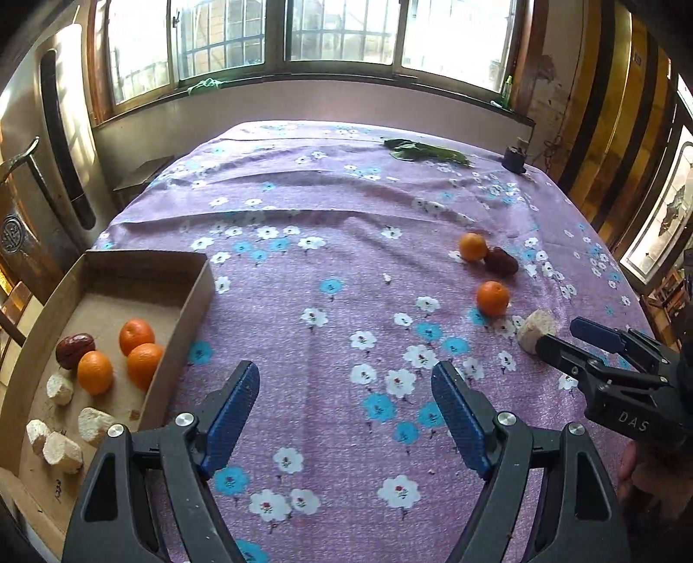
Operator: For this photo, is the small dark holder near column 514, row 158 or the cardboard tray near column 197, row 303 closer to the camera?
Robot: cardboard tray
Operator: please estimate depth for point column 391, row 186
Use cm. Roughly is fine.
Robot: 35
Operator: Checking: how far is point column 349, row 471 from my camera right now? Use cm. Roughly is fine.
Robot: 14
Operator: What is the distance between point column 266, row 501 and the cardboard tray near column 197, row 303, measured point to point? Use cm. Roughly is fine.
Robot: 16
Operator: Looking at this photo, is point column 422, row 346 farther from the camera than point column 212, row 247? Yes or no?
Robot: No.
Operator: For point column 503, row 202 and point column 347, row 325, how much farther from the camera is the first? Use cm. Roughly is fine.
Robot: 17
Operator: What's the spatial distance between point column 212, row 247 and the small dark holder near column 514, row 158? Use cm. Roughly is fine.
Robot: 68
